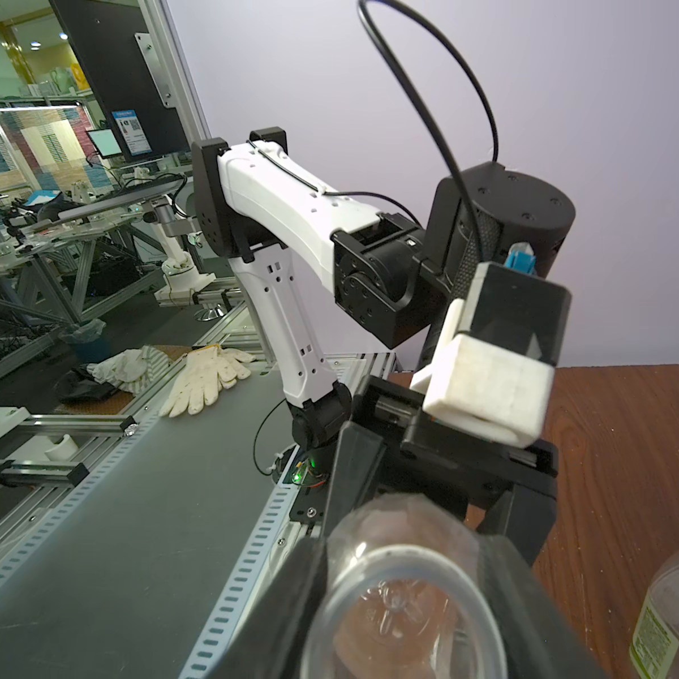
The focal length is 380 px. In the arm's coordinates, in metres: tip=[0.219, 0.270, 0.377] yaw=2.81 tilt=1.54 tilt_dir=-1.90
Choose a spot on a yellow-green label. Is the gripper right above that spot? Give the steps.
Yellow-green label: pixel (652, 649)
Going straight down, the gripper lands: below the picture
Gap right in the picture ≈ 0.176 m
Gap up in the picture ≈ 0.102 m
Picture right, in the arm's axes = (cos(yaw), sin(yaw)) = (cos(2.81), sin(2.81)) = (-0.946, 0.326)
Picture up, in the arm's axes = (-sin(yaw), cos(yaw)) = (-0.326, -0.946)
Move = gap right * picture right + gap up * picture up = 0.176 * (-0.946, 0.326) + 0.102 * (-0.326, -0.946) = (-0.200, -0.039) m
Target = tip + move = (0.219, 0.270) + (-0.200, -0.039) = (0.019, 0.231) m
Distance to move = sqrt((-0.200)^2 + (-0.039)^2) = 0.204 m
Lined up (within 0.02 m)? 0.204 >= 0.02, so no
